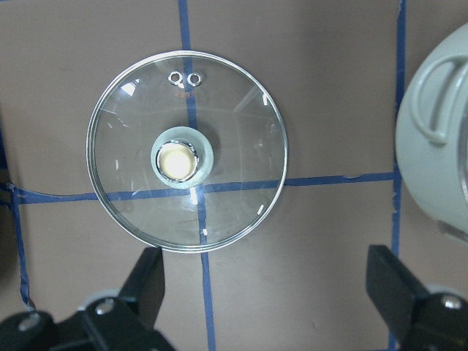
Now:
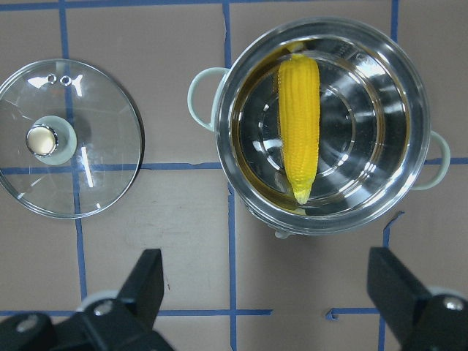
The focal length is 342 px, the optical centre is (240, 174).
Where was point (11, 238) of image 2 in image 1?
[121, 277]
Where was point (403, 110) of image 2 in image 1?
out of view
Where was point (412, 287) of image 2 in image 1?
on the gripper
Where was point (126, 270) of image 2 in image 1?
[265, 310]
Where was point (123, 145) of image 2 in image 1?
[261, 157]
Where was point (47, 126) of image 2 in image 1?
[182, 143]
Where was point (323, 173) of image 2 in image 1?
out of view
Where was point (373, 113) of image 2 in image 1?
out of view
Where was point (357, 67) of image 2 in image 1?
out of view
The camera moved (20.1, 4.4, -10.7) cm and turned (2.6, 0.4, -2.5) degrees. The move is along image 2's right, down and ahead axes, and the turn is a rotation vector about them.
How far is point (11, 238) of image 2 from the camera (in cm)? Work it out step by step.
Same point in image 1: (121, 277)
Lens distortion: small
Corrected for the turn = (121, 277) rotated by (-2.6, -0.4, 2.5) degrees = (112, 289)
Parallax in x = 112 - 11 = 101 px
Pixels from centre = 112 - 240 = -128 px
Depth = (focal length * move right - pixels from centre * move ahead) / parallax = (342 * 20.1 - (-128) * (-10.7)) / 101 = (6874.2 - 1369.6) / 101 = 5504.6 / 101 = 54.5 cm
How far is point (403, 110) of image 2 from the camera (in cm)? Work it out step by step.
Same point in image 1: out of view, so can't triangulate
Estimated depth ~ 39.0 cm
